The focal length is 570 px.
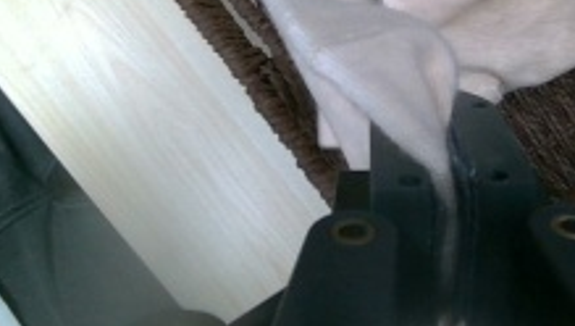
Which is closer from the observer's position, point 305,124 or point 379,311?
point 379,311

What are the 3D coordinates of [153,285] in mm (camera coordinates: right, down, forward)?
(-105, 97, 497)

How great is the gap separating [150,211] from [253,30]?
157 mm

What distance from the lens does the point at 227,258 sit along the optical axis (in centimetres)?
37.1

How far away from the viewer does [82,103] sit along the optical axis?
367 mm

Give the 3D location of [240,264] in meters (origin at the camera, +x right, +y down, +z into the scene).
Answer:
(-0.027, 0.062, 0.369)

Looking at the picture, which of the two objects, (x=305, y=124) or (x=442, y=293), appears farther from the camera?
(x=305, y=124)

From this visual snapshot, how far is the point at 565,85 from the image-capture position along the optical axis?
28.0 cm

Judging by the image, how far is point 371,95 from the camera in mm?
99

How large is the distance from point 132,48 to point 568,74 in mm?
248

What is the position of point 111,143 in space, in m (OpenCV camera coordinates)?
(-0.105, -0.013, 0.369)

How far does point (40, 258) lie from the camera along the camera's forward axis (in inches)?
20.23

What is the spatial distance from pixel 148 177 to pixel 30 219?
19.9cm

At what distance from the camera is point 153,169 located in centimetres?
36.6

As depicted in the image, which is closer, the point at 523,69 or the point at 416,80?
the point at 416,80

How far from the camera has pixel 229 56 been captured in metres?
0.22

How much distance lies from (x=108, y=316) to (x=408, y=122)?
18.09 inches

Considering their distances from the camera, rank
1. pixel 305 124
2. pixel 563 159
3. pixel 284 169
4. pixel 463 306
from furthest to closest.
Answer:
pixel 284 169
pixel 563 159
pixel 305 124
pixel 463 306

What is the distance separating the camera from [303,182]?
0.34 meters

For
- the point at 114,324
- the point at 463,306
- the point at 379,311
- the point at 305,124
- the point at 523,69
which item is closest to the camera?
the point at 379,311

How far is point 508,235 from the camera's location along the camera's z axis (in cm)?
7.8

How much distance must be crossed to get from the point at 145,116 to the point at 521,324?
30.9cm

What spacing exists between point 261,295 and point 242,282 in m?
0.01
